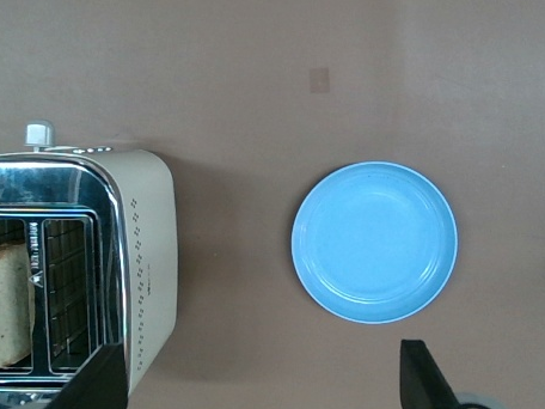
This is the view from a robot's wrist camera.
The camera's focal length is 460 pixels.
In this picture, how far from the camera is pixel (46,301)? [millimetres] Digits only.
419
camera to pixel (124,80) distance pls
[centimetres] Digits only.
56.1
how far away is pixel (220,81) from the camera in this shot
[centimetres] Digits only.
55.4
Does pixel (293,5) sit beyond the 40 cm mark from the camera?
Yes
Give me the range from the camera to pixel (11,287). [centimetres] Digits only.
41.7
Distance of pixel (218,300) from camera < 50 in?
Yes
